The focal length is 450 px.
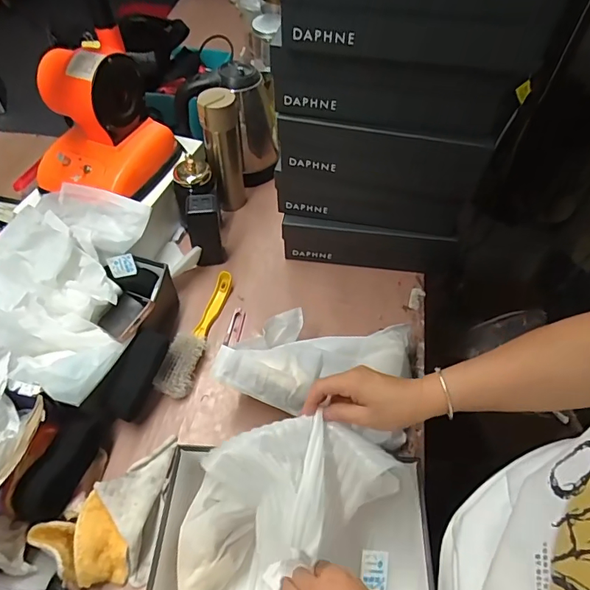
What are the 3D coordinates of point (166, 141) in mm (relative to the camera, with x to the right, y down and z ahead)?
(-238, -285, 821)

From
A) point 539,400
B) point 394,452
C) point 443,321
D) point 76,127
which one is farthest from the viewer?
point 443,321

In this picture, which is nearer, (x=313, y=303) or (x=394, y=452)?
(x=394, y=452)

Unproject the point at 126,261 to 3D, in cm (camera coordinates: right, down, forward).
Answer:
(-27.6, -5.5, 73.3)

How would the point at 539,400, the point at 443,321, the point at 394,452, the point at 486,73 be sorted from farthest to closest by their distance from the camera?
the point at 443,321 → the point at 394,452 → the point at 486,73 → the point at 539,400

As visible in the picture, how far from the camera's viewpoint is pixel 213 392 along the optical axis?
2.266 ft

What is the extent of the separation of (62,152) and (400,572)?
78.4 centimetres

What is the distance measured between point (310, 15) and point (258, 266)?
43.0cm

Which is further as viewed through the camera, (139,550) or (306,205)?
(306,205)

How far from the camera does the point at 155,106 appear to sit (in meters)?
0.949

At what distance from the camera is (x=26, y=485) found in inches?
20.98

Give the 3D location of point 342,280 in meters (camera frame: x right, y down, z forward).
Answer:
(0.088, -0.028, 0.832)

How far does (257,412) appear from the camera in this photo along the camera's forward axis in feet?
2.219

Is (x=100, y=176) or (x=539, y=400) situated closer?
(x=539, y=400)

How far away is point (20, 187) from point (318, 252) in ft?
1.777

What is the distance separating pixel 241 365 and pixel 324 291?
0.851 ft

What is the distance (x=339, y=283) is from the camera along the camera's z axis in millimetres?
828

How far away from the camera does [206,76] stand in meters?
0.813

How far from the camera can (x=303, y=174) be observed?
0.700 meters

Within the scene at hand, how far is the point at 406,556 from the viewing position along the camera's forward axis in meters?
0.538

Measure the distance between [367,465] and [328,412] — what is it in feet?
0.229

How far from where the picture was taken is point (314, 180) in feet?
2.312

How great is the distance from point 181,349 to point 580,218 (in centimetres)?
86.7
